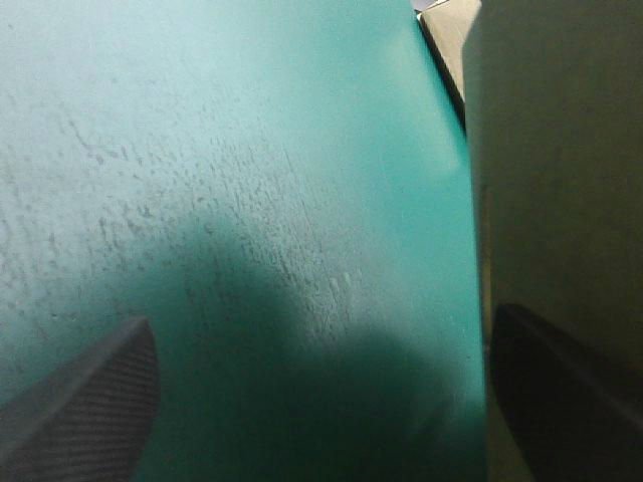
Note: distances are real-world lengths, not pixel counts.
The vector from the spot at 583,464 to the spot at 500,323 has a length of 34 mm.
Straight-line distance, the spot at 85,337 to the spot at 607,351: 119 mm.
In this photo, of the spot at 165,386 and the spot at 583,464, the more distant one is the spot at 165,386.
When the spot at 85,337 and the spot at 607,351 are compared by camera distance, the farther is the spot at 85,337.
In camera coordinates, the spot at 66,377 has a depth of 89 mm.
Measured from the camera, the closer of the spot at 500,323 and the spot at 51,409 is the spot at 51,409.
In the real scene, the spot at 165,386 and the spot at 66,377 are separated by 53 mm, point to point.
